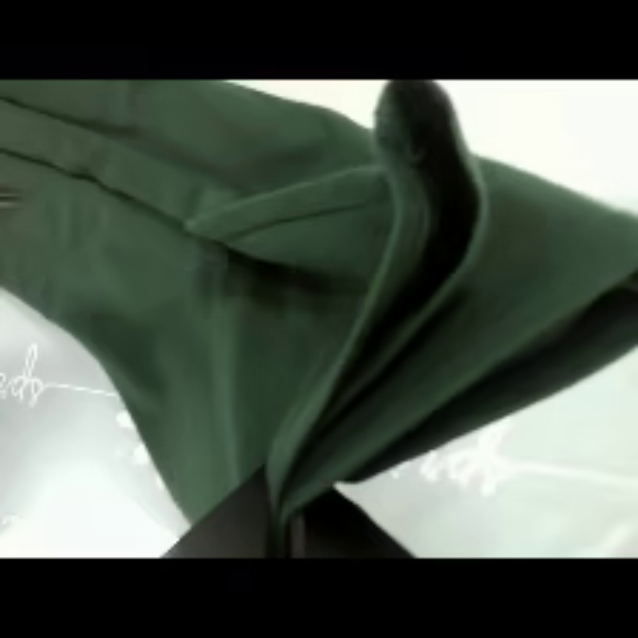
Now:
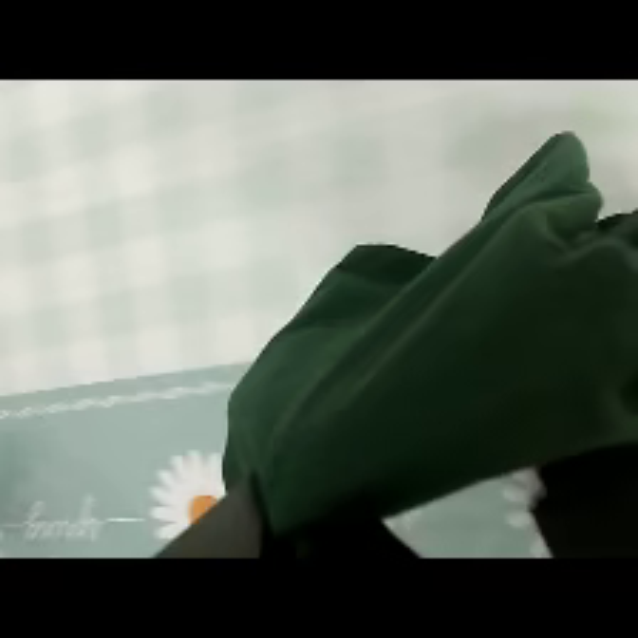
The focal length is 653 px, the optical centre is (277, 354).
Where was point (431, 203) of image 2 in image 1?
out of view
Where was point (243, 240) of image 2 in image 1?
out of view
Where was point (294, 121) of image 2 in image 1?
out of view
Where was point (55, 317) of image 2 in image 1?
out of view
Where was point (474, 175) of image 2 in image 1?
out of view
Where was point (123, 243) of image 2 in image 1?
out of view
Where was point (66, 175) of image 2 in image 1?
out of view
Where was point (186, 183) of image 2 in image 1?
out of view
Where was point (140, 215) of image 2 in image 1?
out of view
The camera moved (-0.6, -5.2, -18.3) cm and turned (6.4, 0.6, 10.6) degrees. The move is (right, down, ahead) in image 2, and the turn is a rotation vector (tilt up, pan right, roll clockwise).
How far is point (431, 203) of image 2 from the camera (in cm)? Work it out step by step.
Same point in image 1: out of view, so can't triangulate
Depth ≈ 48.2 cm
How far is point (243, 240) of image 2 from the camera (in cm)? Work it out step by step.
Same point in image 1: out of view, so can't triangulate
Depth ≈ 55.0 cm
